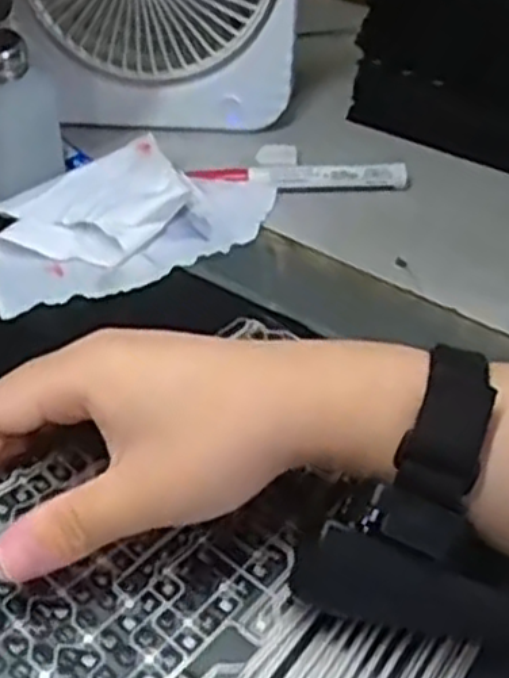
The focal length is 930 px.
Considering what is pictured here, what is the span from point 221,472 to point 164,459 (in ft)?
0.066

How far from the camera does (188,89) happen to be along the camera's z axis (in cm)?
62.6

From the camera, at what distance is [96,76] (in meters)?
0.622

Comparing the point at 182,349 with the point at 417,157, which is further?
the point at 417,157

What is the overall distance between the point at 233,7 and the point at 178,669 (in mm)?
425

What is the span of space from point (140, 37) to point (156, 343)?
0.336 m

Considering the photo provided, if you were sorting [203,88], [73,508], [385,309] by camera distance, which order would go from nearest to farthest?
[73,508] < [385,309] < [203,88]

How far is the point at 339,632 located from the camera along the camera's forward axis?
0.326m

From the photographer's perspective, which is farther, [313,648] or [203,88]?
[203,88]

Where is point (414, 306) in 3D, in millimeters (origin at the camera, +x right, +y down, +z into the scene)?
(87, -18, 506)

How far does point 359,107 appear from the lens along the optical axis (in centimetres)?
66.3

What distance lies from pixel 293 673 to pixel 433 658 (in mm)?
49

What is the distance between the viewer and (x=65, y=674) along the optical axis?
308mm

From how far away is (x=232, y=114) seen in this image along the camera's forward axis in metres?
0.633

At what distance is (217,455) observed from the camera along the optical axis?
32.2 cm

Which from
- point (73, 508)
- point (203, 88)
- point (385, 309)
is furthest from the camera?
point (203, 88)

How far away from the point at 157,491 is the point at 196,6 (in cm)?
38.3

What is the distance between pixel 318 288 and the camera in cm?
51.6

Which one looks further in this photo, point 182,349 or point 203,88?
point 203,88

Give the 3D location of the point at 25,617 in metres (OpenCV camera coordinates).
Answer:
(-0.077, 0.093, 0.318)

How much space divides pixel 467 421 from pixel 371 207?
0.919 ft

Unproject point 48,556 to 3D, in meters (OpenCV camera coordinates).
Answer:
(-0.067, 0.070, 0.308)

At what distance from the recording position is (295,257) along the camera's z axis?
538mm
